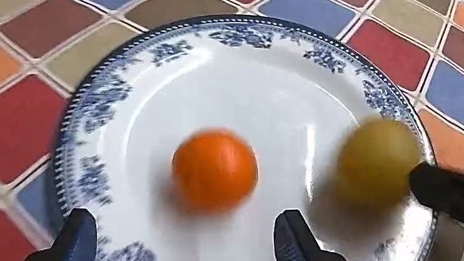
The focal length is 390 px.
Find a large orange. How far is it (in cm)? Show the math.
Location: (215, 173)
Edge pixels: (177, 188), (251, 151)
Size in the image = √((251 - 177)² + (188 - 151)²) = 83 px
Actual size ≈ 3.7 cm
Distance from the camera = focal length × actual size / size in the image = 390 × 3.7 / 83 = 17.4 cm
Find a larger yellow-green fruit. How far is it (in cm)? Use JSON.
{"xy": [378, 156], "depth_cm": 16.1}
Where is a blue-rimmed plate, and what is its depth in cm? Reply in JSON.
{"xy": [274, 82], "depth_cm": 24.3}
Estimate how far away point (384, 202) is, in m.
0.17
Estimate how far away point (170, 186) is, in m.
0.20
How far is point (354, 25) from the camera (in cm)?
29.6
